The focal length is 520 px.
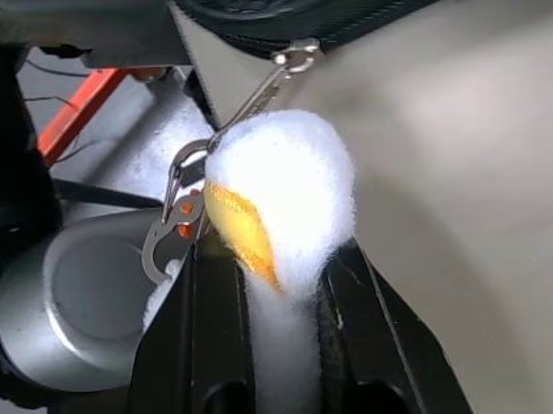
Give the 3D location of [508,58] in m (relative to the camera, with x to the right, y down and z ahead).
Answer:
(0.055, -0.036, 0.130)

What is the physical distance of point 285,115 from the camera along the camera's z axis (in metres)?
0.081

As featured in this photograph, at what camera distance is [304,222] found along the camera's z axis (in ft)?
0.247

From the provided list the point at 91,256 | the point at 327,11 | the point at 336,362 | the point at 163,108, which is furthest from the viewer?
the point at 163,108

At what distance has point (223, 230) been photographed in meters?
0.076

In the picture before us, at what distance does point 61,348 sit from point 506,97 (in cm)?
21.6

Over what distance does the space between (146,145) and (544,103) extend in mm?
995

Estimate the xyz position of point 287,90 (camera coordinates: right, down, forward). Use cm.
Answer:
(0.3, -3.2, 14.1)

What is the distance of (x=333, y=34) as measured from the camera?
0.130 m

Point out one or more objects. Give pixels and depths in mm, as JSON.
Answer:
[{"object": "white-yellow ball", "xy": [282, 193], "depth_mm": 75}]

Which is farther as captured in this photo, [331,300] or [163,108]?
[163,108]

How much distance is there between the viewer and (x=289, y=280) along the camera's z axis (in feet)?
0.242

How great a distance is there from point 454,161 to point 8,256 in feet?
0.756

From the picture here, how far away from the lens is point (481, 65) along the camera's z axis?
0.430 ft

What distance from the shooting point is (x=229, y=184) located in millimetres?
75

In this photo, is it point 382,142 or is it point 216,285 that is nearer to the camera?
point 216,285

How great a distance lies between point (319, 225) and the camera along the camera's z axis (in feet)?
0.249

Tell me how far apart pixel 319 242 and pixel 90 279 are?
21.2 cm
